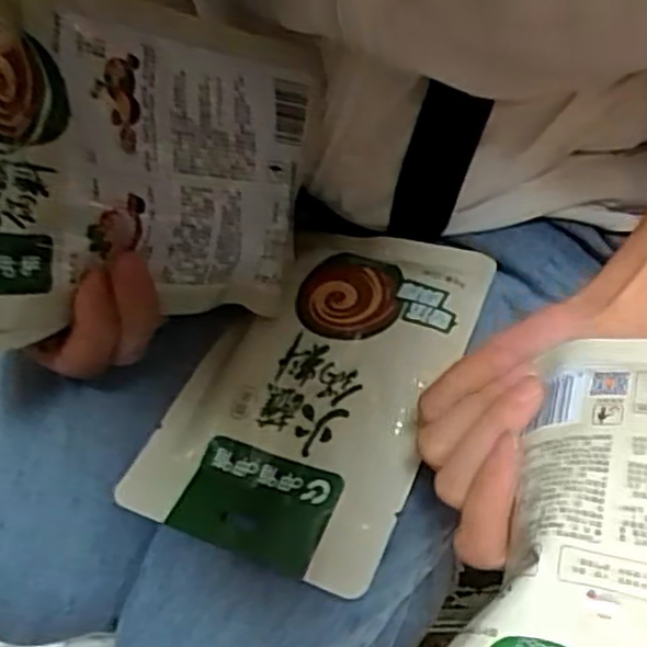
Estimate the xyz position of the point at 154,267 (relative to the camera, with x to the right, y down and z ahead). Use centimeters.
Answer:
(-6.8, -2.3, 34.0)

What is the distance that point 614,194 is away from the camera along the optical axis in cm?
38.0

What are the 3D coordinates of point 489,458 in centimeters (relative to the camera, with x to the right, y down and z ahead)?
(6.1, 4.9, 27.9)

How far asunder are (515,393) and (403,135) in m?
0.152

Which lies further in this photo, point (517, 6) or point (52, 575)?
point (52, 575)

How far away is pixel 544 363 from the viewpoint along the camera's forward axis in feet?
1.001

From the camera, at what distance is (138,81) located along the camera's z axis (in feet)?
1.067

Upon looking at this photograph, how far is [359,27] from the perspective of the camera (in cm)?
32.0

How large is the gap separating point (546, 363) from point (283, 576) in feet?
0.512

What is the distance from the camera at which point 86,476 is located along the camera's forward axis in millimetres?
380

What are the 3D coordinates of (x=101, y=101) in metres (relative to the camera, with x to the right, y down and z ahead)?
(-0.081, -0.082, 0.316)

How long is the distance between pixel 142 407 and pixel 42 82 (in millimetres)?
156

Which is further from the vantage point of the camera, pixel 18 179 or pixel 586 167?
pixel 586 167

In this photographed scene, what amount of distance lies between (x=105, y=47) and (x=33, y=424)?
0.568 feet

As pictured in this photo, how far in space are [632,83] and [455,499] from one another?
0.218 meters

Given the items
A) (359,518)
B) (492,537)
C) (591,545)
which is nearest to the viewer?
(591,545)

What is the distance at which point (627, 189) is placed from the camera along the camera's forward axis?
0.380m

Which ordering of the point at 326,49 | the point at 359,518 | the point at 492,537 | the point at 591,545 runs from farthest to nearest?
1. the point at 326,49
2. the point at 359,518
3. the point at 492,537
4. the point at 591,545

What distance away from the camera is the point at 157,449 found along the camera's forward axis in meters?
0.386

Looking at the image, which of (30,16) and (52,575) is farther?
(52,575)

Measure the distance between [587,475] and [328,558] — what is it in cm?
13.4

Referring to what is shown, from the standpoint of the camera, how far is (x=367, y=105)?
37.7 cm

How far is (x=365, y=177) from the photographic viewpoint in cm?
40.4
